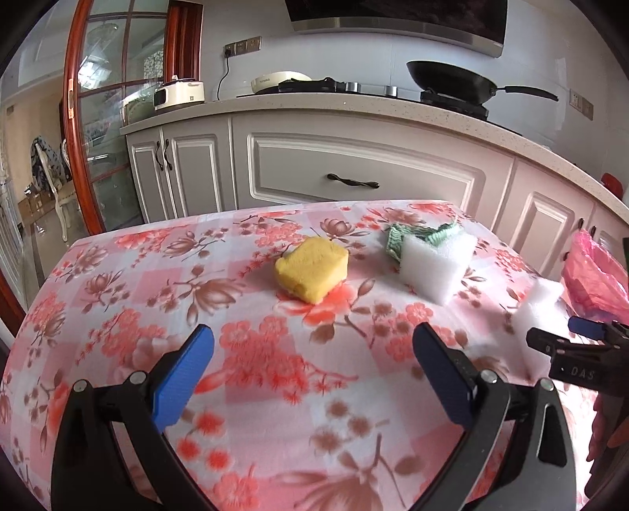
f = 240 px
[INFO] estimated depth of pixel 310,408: 13.9 cm.
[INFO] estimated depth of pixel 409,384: 15.3 cm.
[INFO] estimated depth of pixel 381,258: 28.1 cm.
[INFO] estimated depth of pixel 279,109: 51.4 cm.
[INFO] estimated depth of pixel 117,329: 17.1 cm.
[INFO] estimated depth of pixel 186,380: 8.2 cm.
